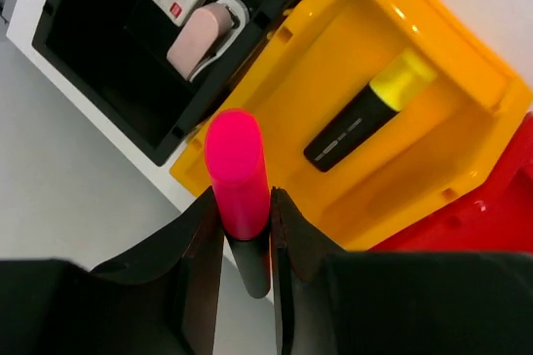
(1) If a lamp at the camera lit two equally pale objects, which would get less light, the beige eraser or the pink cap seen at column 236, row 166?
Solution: the beige eraser
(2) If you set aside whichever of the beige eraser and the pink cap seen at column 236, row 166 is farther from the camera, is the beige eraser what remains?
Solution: no
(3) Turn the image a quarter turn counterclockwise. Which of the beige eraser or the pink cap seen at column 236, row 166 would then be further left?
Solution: the beige eraser
